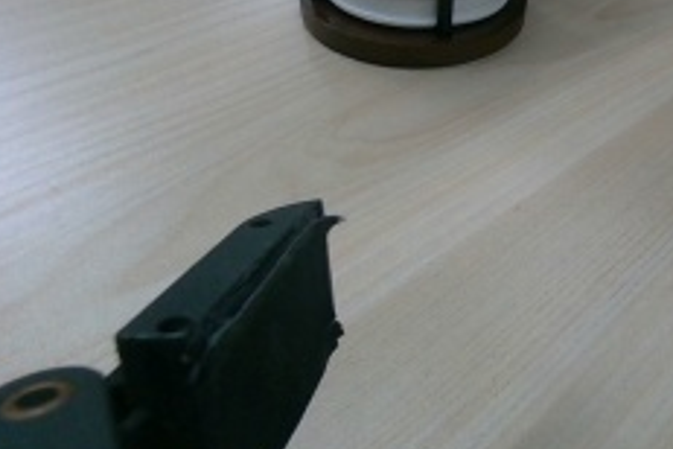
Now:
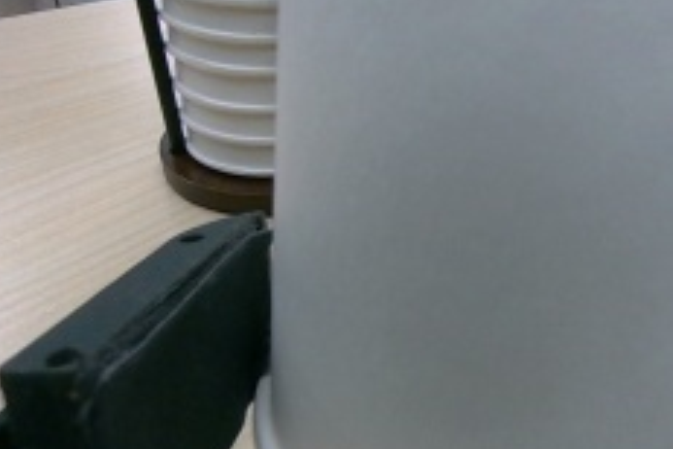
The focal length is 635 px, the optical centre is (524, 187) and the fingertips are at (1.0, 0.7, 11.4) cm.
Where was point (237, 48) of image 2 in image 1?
out of view
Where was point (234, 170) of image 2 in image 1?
[379, 19]
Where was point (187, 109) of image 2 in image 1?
out of view
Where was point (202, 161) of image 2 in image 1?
[343, 8]
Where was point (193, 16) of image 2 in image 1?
out of view
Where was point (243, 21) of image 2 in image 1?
out of view
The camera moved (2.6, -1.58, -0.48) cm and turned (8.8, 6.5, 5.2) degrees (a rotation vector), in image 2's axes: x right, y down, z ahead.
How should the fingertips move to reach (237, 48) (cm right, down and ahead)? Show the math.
In image 1: out of view, so can't triangulate
Estimated depth ≈ 24.3 cm
Right of the camera = (x − centre x) × depth ÷ focal length = (237 − 524) × 24.3 ÷ 635 = -11.0 cm
Down from the camera = (y − centre y) × depth ÷ focal length = (48 − 187) × 24.3 ÷ 635 = -5.3 cm
From the fingertips = (right, down, depth) − fingertips = (-11.0, -5.3, 24.3) − (1.0, 0.7, 11.4) = (-12.0, -6.0, 12.9) cm
Would the fingertips close on that exact spot? no
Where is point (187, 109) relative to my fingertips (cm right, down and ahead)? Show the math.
In image 1: out of view, so can't triangulate
Estimated depth ≈ 26.8 cm
Right of the camera = (x − centre x) × depth ÷ focal length = (187 − 524) × 26.8 ÷ 635 = -14.2 cm
Down from the camera = (y − centre y) × depth ÷ focal length = (109 − 187) × 26.8 ÷ 635 = -3.3 cm
From the fingertips = (right, down, depth) − fingertips = (-14.2, -3.3, 26.8) − (1.0, 0.7, 11.4) = (-15.2, -4.0, 15.4) cm
Would the fingertips close on that exact spot? no
